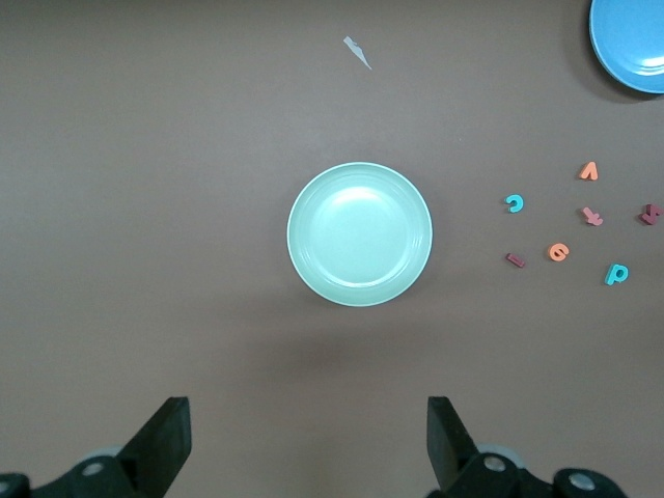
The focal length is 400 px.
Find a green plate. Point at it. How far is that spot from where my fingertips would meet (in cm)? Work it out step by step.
Where the fingertips would meet: pixel (309, 405), depth ≈ 16.4 cm
Green plate: pixel (360, 232), depth ≈ 56.6 cm
Ahead = object depth − fingertip depth = 56.6 − 16.4 = 40.2 cm
Right of the fingertips ≈ 4.6 cm
Down from the fingertips ≈ -9.1 cm
Straight-line distance = √(ahead² + right² + down²) = √(40.2² + 4.6² + (-9.1)²) = 41.5 cm
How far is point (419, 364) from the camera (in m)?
0.595
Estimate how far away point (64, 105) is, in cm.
55.1
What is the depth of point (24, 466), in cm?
61.5
